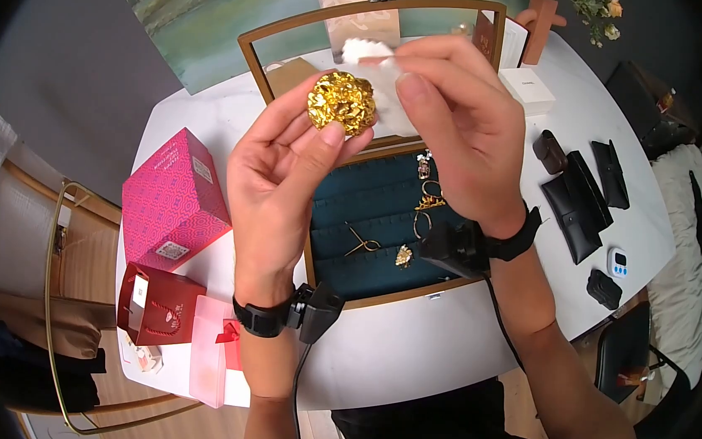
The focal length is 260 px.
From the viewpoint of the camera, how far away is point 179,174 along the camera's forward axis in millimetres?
379

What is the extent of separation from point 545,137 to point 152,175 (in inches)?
30.91

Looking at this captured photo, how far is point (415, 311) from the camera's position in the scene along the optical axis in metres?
0.373

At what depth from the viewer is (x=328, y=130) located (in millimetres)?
148

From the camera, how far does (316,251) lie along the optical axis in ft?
1.299

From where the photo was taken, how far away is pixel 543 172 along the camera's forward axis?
40.3 centimetres

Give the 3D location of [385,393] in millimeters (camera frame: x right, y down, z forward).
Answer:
(54, 270, 329)

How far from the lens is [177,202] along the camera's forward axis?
0.359 meters

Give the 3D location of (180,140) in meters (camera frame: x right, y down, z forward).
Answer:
(-0.339, -0.157, 0.413)

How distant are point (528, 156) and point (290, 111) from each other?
492 mm

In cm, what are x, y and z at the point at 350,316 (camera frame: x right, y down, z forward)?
(-0.1, 15.1, 38.0)

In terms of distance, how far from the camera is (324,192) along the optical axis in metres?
0.428

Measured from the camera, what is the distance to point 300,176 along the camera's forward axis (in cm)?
14.3

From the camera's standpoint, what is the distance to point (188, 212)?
350 millimetres
